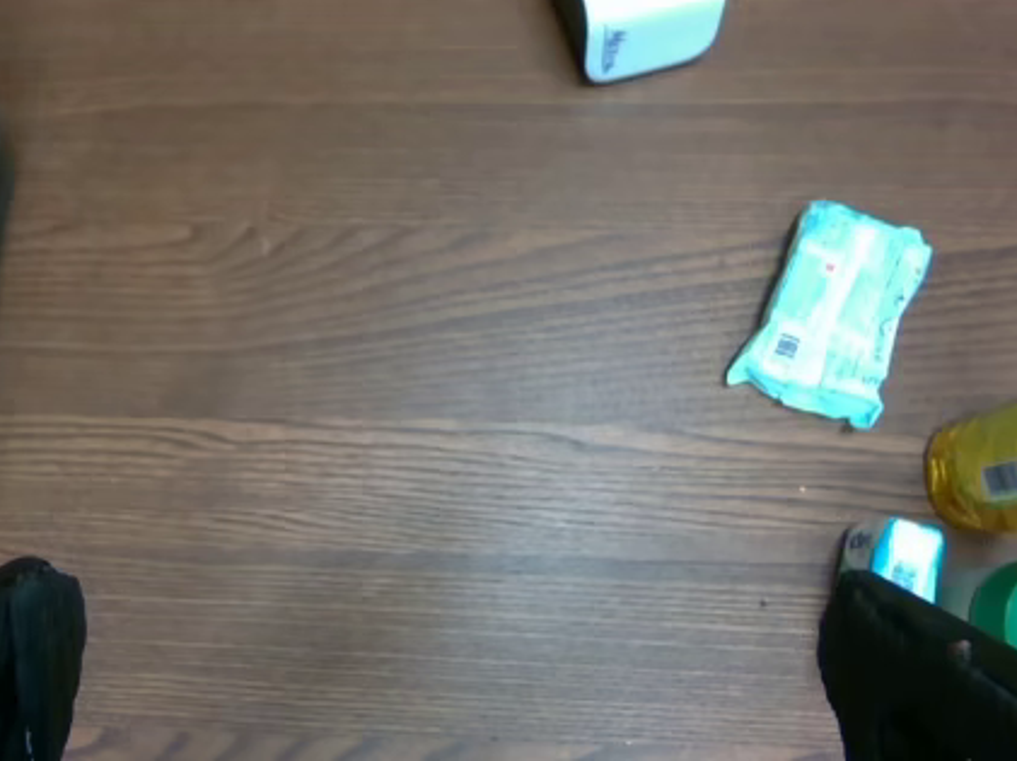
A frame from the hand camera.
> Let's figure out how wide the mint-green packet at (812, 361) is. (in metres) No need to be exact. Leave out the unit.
0.07
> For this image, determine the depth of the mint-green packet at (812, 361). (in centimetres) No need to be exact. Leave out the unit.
43
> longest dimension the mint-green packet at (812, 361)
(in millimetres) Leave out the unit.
120
